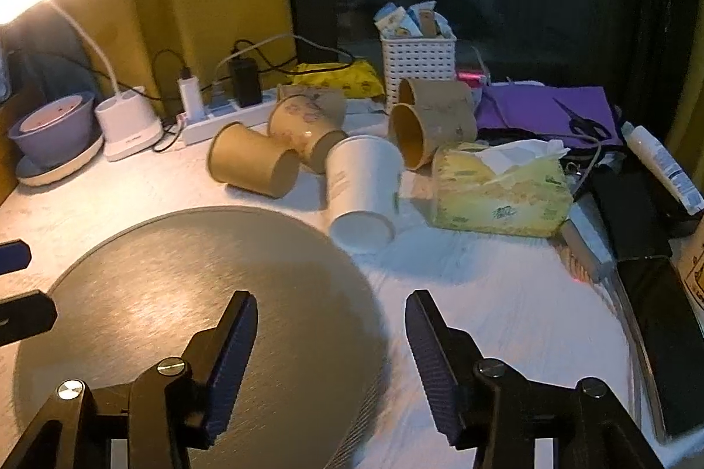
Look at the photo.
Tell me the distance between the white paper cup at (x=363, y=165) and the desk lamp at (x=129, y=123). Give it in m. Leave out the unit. 0.415
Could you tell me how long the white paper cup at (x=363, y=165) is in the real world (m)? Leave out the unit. 0.100
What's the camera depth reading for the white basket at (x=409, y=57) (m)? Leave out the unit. 0.442
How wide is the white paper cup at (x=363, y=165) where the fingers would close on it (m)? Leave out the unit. 0.056
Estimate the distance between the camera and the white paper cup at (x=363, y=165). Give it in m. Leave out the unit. 0.290
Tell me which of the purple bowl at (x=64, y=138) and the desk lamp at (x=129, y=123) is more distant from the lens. desk lamp
